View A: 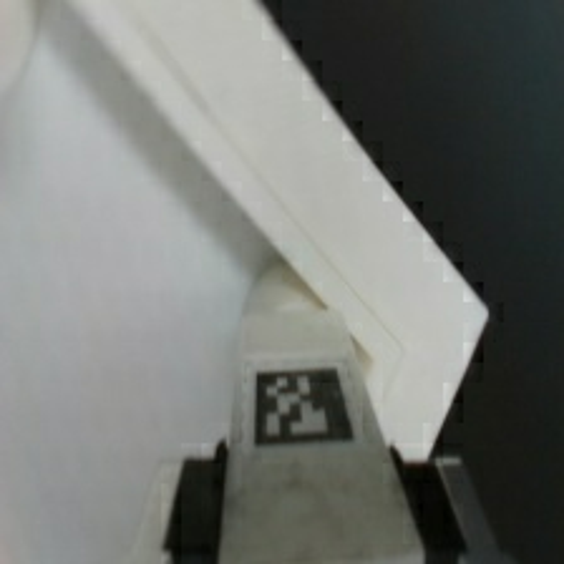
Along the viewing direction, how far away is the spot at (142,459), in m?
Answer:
0.153 m
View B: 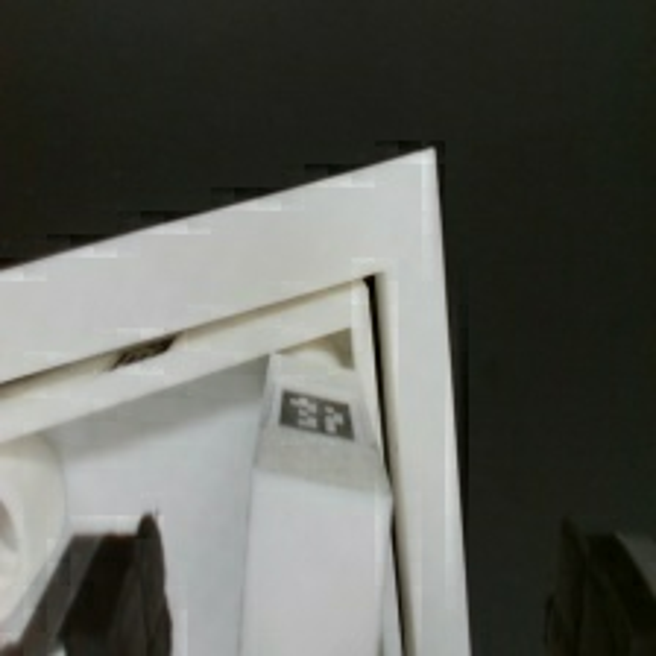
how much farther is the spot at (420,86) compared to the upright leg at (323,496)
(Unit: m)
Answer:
0.083 m
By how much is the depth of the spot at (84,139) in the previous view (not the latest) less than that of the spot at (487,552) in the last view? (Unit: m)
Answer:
0.067 m
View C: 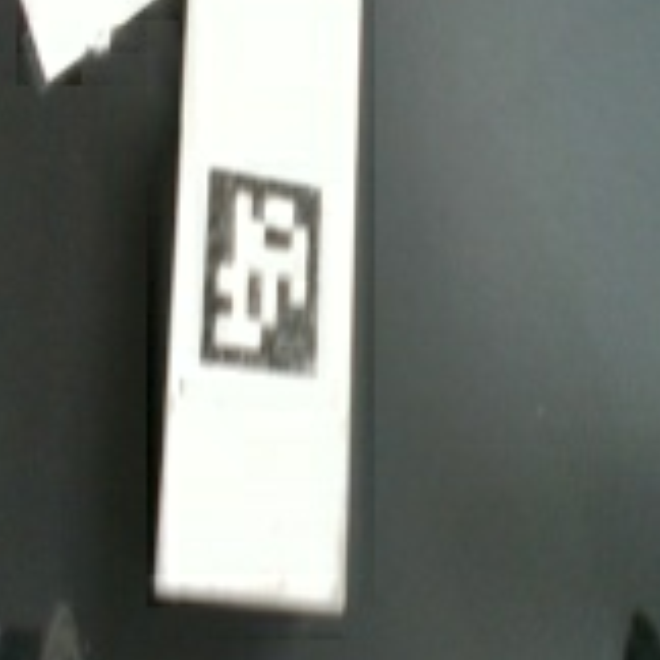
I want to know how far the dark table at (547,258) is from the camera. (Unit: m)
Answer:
0.152 m
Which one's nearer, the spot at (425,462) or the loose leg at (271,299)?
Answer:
The loose leg at (271,299)
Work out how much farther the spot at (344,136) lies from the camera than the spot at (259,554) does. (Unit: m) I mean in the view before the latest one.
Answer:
0.082 m
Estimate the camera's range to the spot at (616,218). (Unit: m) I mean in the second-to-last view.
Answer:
0.190 m
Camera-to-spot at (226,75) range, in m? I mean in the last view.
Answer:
0.109 m
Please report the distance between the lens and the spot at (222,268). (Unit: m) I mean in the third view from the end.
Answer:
0.144 m
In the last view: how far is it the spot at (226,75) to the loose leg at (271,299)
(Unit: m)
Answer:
0.023 m
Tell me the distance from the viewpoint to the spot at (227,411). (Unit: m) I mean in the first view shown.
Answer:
0.153 m
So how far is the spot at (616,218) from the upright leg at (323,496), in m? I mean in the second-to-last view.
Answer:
0.156 m
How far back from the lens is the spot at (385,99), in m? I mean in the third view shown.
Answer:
0.148 m
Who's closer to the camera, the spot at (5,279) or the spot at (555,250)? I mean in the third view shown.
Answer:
The spot at (5,279)
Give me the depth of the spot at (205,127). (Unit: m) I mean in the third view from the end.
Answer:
0.111 m
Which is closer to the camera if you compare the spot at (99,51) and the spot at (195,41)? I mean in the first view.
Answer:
The spot at (195,41)
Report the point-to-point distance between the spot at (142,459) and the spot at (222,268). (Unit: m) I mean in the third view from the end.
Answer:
0.053 m
